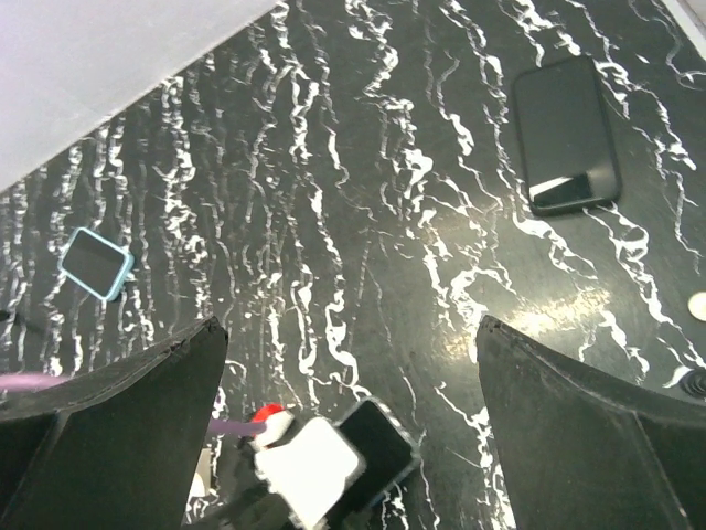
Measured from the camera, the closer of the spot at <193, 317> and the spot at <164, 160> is the spot at <193, 317>.
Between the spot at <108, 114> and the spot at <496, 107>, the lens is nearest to the spot at <496, 107>.
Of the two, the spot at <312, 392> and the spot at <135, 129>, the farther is the spot at <135, 129>.
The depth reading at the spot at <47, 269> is 0.72 m.
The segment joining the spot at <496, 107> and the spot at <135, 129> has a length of 0.58 m.
